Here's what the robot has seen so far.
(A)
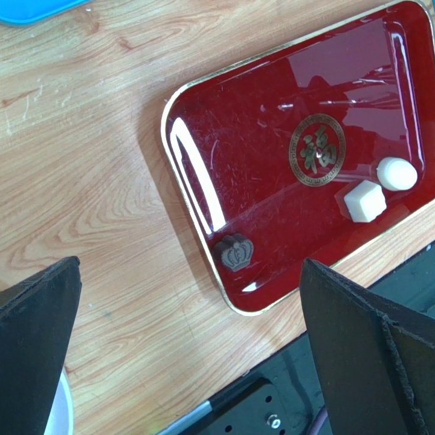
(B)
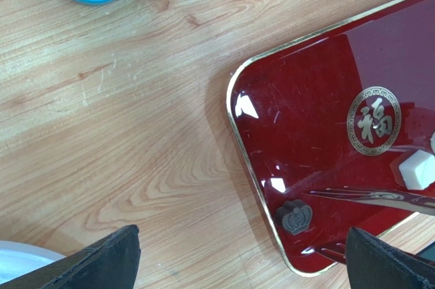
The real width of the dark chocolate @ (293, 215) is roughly 2.6cm.
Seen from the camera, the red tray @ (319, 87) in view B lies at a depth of 27.2cm.
